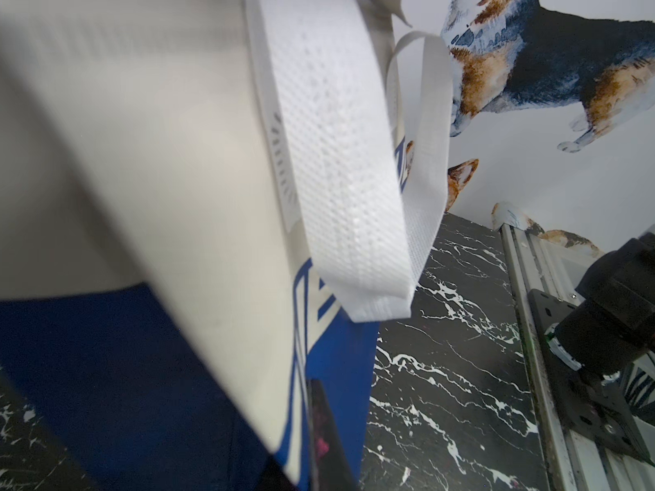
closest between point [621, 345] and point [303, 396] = point [303, 396]
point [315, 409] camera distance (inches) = 3.1
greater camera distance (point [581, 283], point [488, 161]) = point [488, 161]
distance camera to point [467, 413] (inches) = 11.1
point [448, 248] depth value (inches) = 19.3
